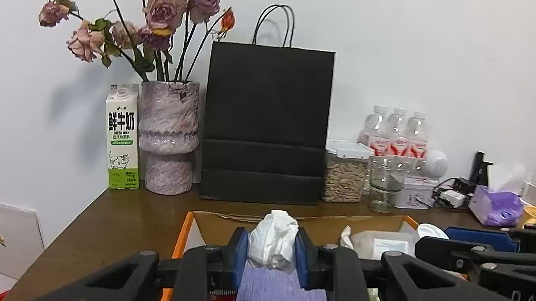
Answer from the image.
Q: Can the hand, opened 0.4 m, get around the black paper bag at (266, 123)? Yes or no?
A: yes
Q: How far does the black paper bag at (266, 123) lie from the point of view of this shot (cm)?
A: 58.8
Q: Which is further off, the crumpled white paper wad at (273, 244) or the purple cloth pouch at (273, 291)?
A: purple cloth pouch
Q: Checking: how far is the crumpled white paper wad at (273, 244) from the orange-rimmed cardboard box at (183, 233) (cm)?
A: 21.4
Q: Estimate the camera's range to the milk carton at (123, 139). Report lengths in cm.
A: 57.9
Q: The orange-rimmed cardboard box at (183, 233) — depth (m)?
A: 0.322
